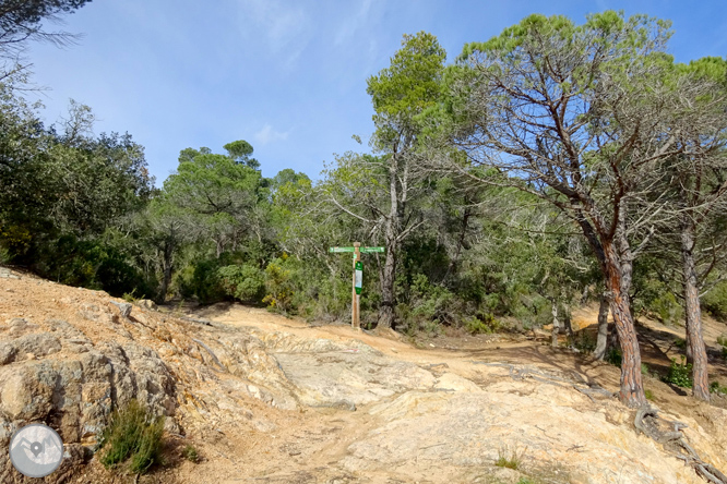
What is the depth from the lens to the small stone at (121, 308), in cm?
627.9
